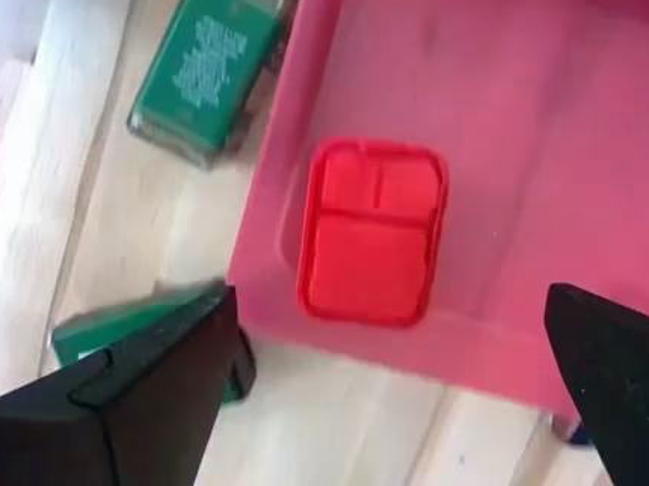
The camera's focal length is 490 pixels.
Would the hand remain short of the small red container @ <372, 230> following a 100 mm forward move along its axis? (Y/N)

N

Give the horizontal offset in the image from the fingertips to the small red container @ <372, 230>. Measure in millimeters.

2 mm to the left

